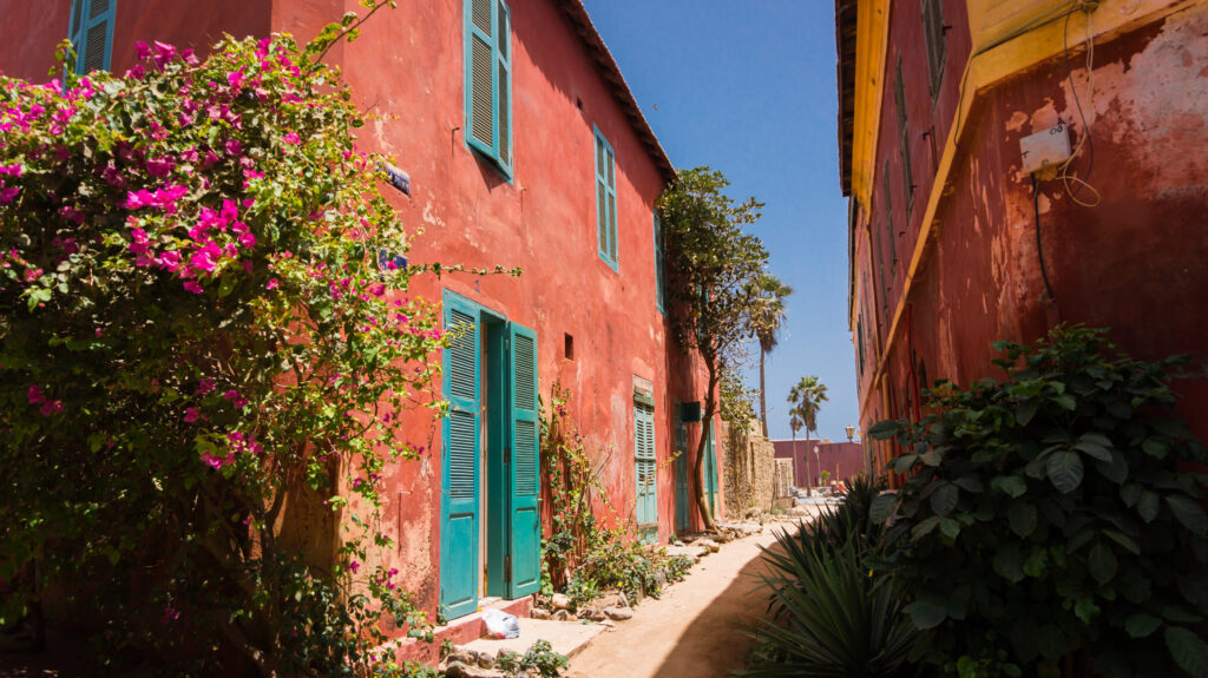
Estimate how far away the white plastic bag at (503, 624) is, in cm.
545.3
